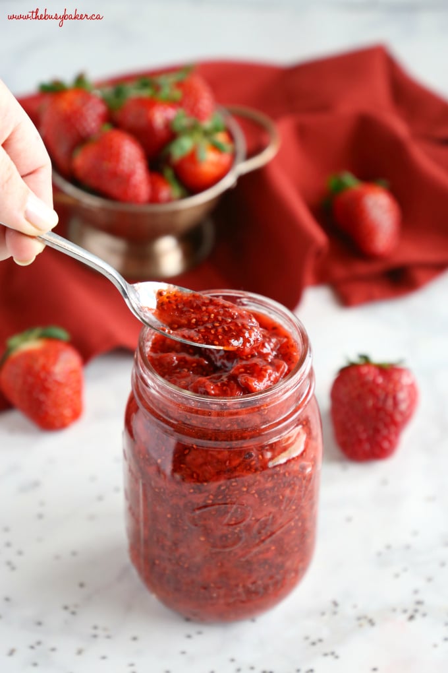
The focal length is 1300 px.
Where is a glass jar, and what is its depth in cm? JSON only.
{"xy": [224, 484], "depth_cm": 51.4}
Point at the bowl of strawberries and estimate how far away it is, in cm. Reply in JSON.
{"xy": [144, 164], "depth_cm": 70.5}
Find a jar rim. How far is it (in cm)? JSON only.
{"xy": [252, 396], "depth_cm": 50.0}
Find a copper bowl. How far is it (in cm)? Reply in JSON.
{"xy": [160, 223], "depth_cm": 70.7}
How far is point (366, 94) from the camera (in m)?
0.837
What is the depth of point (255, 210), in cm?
75.5
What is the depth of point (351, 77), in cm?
84.6
